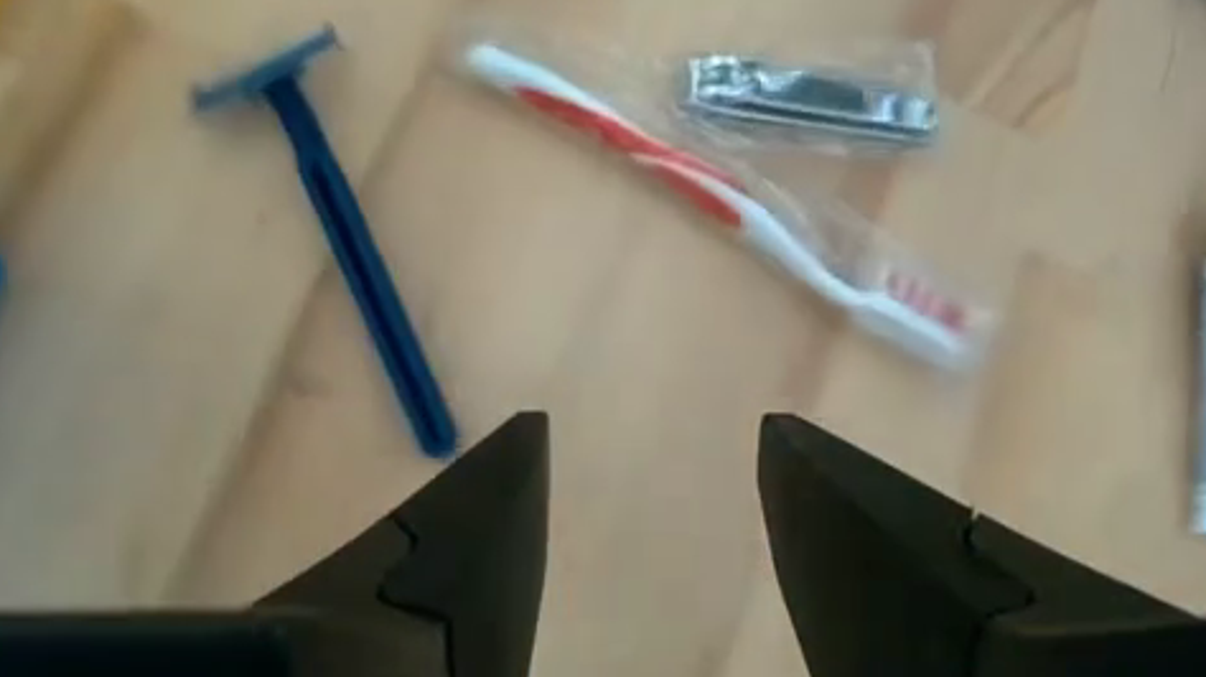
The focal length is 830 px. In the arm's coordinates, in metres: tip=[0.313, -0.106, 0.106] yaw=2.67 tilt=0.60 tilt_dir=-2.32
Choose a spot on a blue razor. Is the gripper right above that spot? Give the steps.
Blue razor: at (349, 243)
Spot straight below the gripper: (545, 480)
Error right in the image ≈ -0.052 m
Error up in the image ≈ 0.059 m
Image right, in the arm's axes = (cos(yaw), sin(yaw)) = (cos(2.67), sin(2.67)) = (-0.891, 0.454)
Image up, in the arm's axes = (-sin(yaw), cos(yaw)) = (-0.454, -0.891)
Move = error right · image right + error up · image up = -0.052 · (-0.891, 0.454) + 0.059 · (-0.454, -0.891) = (0.020, -0.076) m
Goal = tip + move = (0.313, -0.106) + (0.020, -0.076) = (0.333, -0.182) m
Distance to move = √(0.020² + (-0.076)²) = 0.079 m
Lined up (within 0.02 m)? 0.079 ≥ 0.02, so no
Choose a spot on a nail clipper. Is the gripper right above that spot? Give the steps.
Nail clipper: at (812, 95)
Spot straight below the gripper: (545, 480)
Error right in the image ≈ 0.073 m
Error up in the image ≈ 0.107 m
Image right, in the arm's axes = (cos(yaw), sin(yaw)) = (cos(2.67), sin(2.67)) = (-0.891, 0.454)
Image up, in the arm's axes = (-sin(yaw), cos(yaw)) = (-0.454, -0.891)
Move = error right · image right + error up · image up = 0.073 · (-0.891, 0.454) + 0.107 · (-0.454, -0.891) = (-0.114, -0.062) m
Goal = tip + move = (0.313, -0.106) + (-0.114, -0.062) = (0.199, -0.168) m
Distance to move = √((-0.114)² + (-0.062)²) = 0.130 m
Lined up (within 0.02 m)? 0.130 ≥ 0.02, so no
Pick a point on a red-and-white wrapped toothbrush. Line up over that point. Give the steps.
Red-and-white wrapped toothbrush: at (718, 192)
Spot straight below the gripper: (545, 480)
Error right in the image ≈ 0.046 m
Error up in the image ≈ 0.079 m
Image right, in the arm's axes = (cos(yaw), sin(yaw)) = (cos(2.67), sin(2.67)) = (-0.891, 0.454)
Image up, in the arm's axes = (-sin(yaw), cos(yaw)) = (-0.454, -0.891)
Move = error right · image right + error up · image up = 0.046 · (-0.891, 0.454) + 0.079 · (-0.454, -0.891) = (-0.077, -0.050) m
Goal = tip + move = (0.313, -0.106) + (-0.077, -0.050) = (0.236, -0.156) m
Distance to move = √((-0.077)² + (-0.050)²) = 0.092 m
Lined up to begin with (within 0.02 m)? 0.092 ≥ 0.02, so no
